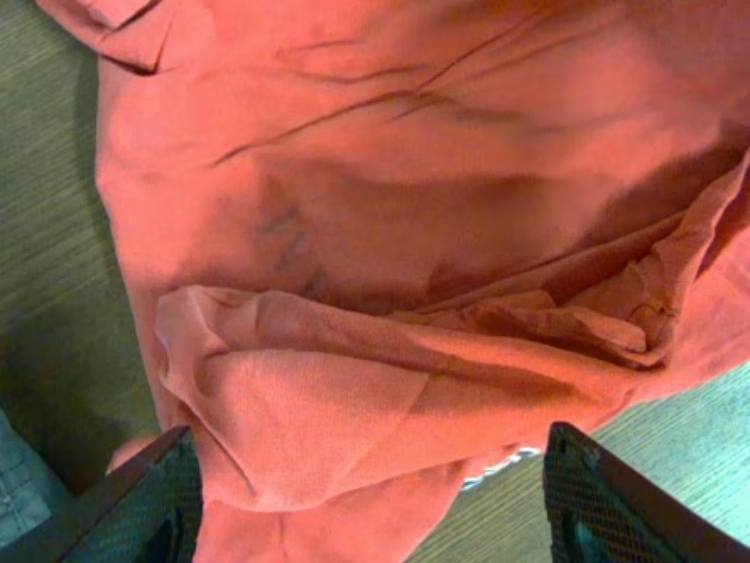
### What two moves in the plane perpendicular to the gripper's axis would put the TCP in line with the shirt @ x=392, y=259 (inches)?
right by 0.3, down by 1.5

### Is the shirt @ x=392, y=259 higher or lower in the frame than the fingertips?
higher

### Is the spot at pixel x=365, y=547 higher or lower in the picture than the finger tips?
lower

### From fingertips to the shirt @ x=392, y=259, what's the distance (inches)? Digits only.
6.2

